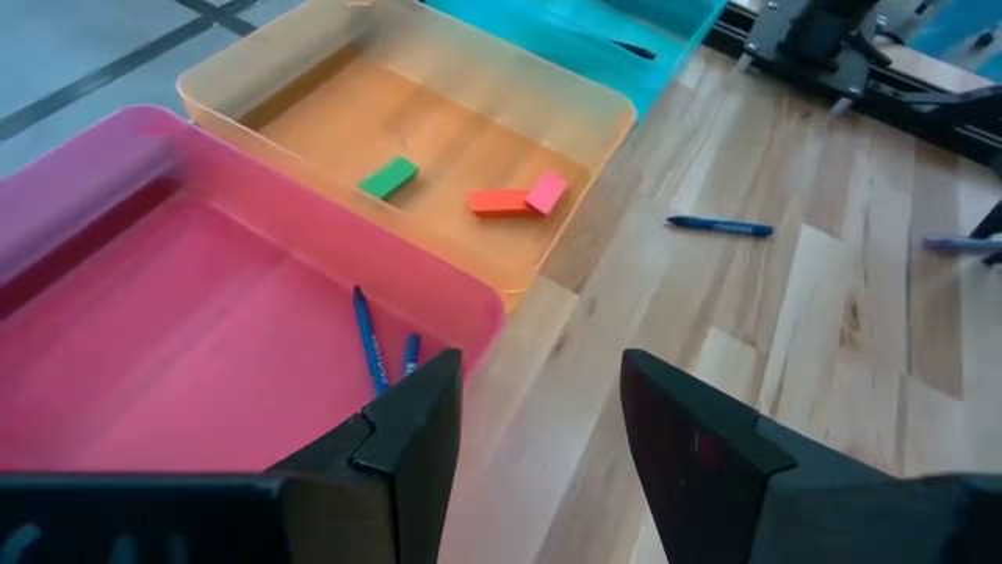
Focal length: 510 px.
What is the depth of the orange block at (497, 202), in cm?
36.7
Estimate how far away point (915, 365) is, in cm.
35.4
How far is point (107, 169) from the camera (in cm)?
29.7
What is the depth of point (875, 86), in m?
0.506
